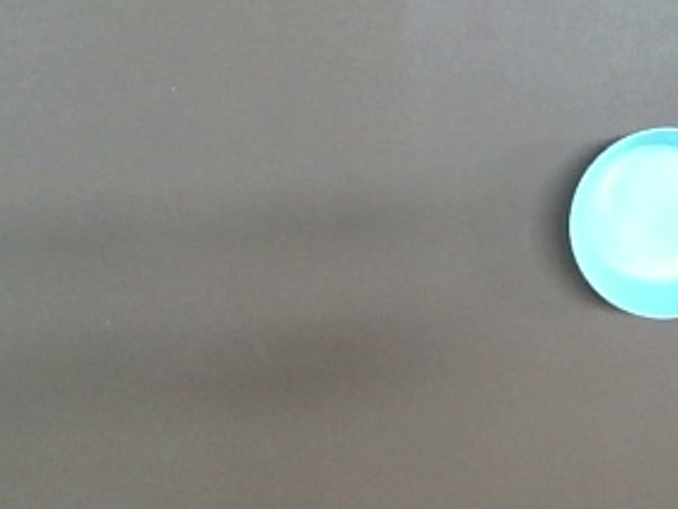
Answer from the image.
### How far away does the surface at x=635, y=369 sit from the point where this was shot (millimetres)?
625 mm

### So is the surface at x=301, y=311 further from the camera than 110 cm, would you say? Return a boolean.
False

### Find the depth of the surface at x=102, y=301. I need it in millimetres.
683 mm

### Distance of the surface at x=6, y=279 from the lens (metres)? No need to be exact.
0.69 m

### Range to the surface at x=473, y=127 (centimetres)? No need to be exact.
61 cm

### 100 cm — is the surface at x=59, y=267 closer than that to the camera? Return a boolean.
True

